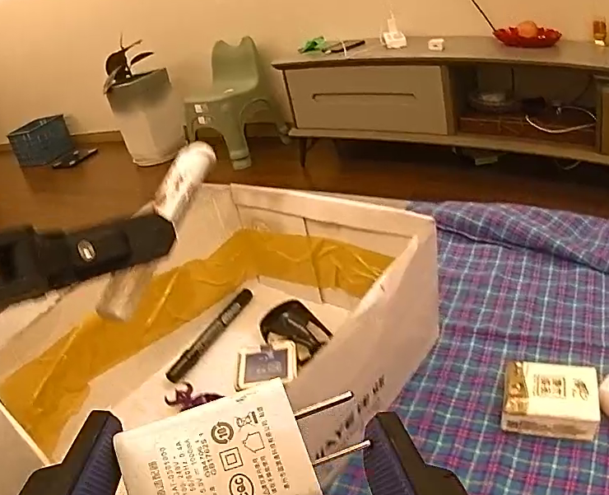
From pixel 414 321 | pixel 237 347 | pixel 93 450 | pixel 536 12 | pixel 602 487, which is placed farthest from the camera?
pixel 536 12

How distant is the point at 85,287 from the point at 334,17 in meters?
1.807

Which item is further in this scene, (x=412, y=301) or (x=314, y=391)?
(x=412, y=301)

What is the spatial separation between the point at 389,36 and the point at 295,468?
6.005 feet

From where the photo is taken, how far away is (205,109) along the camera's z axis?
2.064 m

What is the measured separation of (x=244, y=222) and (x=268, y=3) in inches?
71.03

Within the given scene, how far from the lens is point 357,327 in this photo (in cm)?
29.1

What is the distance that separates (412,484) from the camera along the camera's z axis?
0.280ft

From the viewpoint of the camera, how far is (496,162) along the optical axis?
5.685 ft

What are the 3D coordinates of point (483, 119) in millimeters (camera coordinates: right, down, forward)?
(585, -419, 1542)

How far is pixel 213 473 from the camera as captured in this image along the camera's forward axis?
98 mm

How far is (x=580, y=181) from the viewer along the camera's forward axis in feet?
4.959

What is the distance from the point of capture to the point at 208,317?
498 millimetres

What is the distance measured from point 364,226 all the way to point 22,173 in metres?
3.324

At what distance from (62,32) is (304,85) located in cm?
190.4

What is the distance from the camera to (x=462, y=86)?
1.589 m

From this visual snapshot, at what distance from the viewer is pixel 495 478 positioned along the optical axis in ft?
0.979

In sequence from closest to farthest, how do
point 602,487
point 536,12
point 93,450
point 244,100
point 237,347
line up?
point 93,450
point 602,487
point 237,347
point 536,12
point 244,100

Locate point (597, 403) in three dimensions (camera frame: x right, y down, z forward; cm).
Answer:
(21.0, 10.3, 30.2)

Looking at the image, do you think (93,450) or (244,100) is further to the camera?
(244,100)

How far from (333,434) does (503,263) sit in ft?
0.965

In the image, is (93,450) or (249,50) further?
(249,50)

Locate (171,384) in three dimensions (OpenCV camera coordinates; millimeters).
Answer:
(-119, 123, 436)
